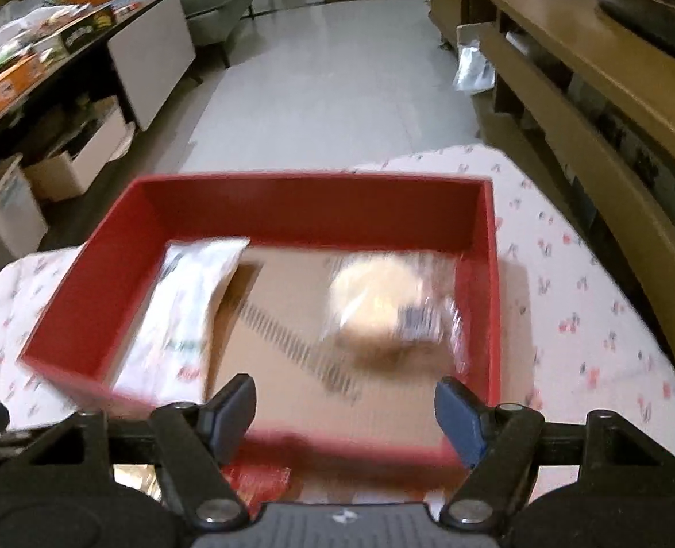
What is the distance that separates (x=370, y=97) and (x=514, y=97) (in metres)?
0.518

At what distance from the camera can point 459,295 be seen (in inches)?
11.40

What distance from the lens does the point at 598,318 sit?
0.876 ft

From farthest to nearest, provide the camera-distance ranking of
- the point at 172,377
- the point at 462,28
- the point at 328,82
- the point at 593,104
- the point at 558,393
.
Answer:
the point at 328,82, the point at 462,28, the point at 593,104, the point at 172,377, the point at 558,393

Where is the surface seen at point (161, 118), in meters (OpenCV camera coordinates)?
(-0.579, -0.515, 1.267)

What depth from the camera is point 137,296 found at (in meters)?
0.331

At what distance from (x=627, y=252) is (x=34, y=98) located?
2.849ft

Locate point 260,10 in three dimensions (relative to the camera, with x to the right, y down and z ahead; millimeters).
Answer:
(-477, -1622, 2250)

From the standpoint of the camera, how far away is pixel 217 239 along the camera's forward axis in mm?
361

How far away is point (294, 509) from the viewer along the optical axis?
0.185ft

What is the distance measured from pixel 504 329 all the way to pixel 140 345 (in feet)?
0.824

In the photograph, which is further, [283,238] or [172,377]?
[283,238]

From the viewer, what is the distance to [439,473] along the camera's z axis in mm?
177

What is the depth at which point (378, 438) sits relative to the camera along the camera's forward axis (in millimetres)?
234

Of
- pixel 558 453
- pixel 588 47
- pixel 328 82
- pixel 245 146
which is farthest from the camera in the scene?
pixel 328 82

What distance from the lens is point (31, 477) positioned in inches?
2.06

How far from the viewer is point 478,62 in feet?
2.674

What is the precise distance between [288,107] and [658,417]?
3.857 feet

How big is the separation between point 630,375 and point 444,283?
0.492 ft

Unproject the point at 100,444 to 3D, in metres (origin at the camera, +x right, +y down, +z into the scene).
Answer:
(-0.045, 0.032, 0.067)

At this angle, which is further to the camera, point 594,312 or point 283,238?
point 283,238

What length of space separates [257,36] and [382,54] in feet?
2.493

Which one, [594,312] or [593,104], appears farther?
[593,104]
